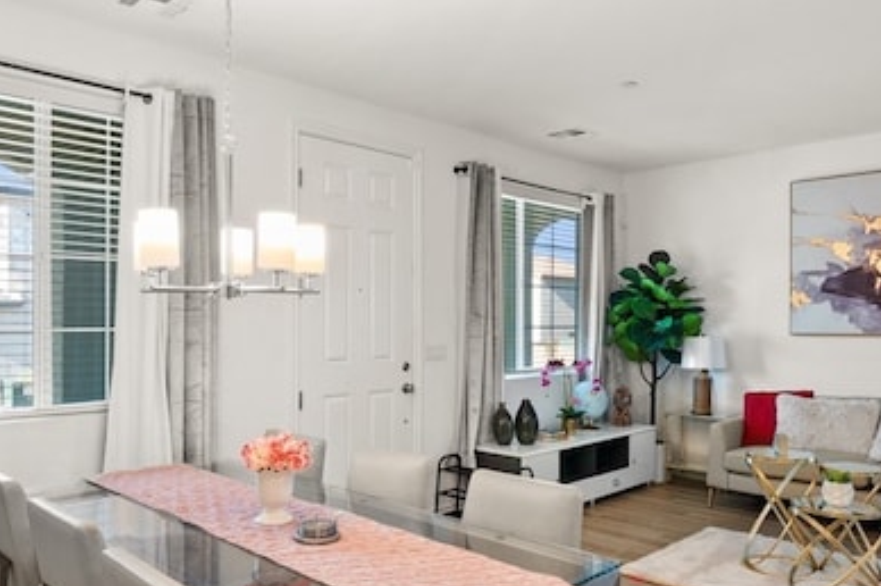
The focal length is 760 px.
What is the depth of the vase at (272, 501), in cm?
240.4
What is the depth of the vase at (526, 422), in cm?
545.7
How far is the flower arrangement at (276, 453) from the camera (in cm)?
234.8
